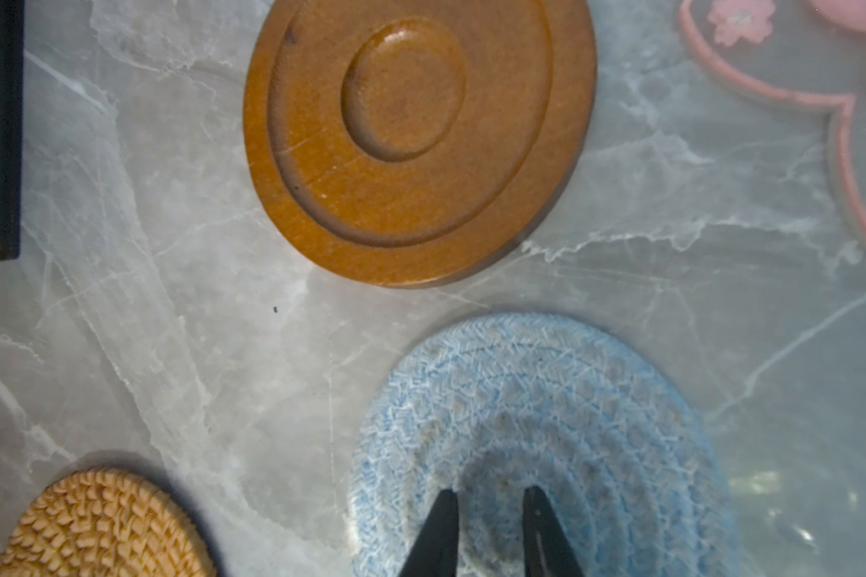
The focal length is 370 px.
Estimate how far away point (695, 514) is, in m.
0.094
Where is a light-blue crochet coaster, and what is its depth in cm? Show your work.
Pixel: (535, 434)
Edge pixels: (353, 474), (722, 474)
Size in pixels = 722 - 353 = 369 px
Physical size ≈ 10.2 cm
Distance = focal length · physical size / size in pixels = 370 · 10.2 / 369 = 10.2 cm
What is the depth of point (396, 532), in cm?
10.7
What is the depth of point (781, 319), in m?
0.092
